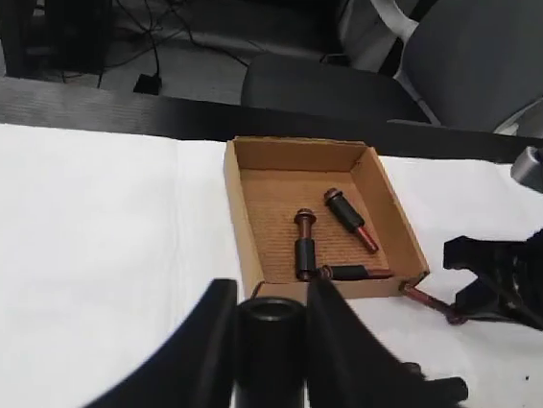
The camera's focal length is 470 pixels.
### Estimate the camera's range to point [239, 61].
(a) 180.8 centimetres (b) 111.5 centimetres (c) 68.8 centimetres
a

### Range to the cardboard box seen at [247, 218]?
(a) 180.2 centimetres (b) 38.4 centimetres (c) 83.2 centimetres (d) 17.7 centimetres
b

### Report the point-to-point distance between point [383, 324] and point [239, 61].
(a) 296.5 centimetres (b) 156.0 centimetres
b

### What's the distance to point [527, 274] from the camera position?
(a) 21.6 centimetres (b) 9.4 centimetres (c) 14.2 centimetres (d) 32.9 centimetres
d

### How far from the camera would you say the black sleeve seen at [270, 339] is?
(a) 10.3 centimetres (b) 2.6 centimetres (c) 5.1 centimetres
a

### If I'm looking through this camera, how far away is point [405, 53]?
(a) 76.7 centimetres (b) 120.5 centimetres (c) 48.8 centimetres (d) 31.0 centimetres
b

